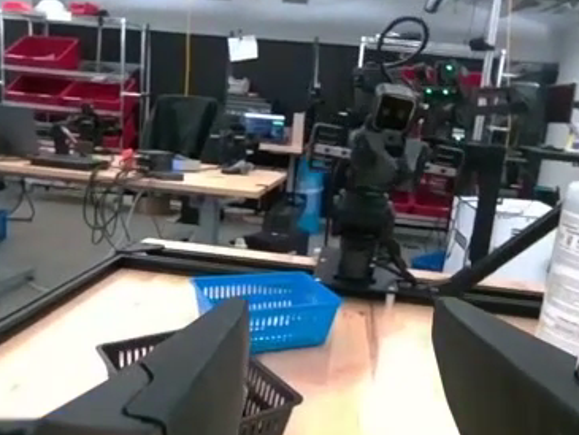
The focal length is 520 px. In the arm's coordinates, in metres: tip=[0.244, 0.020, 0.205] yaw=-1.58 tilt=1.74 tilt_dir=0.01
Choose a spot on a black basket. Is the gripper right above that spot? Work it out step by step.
Black basket: pixel (270, 397)
Going straight down, the gripper lands: below the picture
Gap right in the picture ≈ -0.014 m
Gap up in the picture ≈ 0.275 m
Picture right, in the arm's axes = (cos(yaw), sin(yaw)) = (cos(-1.58), sin(-1.58)) = (-0.009, -1.000)
Picture up, in the arm's axes = (-sin(yaw), cos(yaw)) = (1.000, -0.009)
Move = gap right · picture right + gap up · picture up = -0.014 · (-0.009, -1.000) + 0.275 · (1.000, -0.009) = (0.275, 0.012) m
Target = tip + move = (0.244, 0.020) + (0.275, 0.012) = (0.519, 0.032) m
Length of the move = √(0.275² + 0.012²) = 0.275 m
Lined up (within 0.02 m)? 0.275 ≥ 0.02, so no
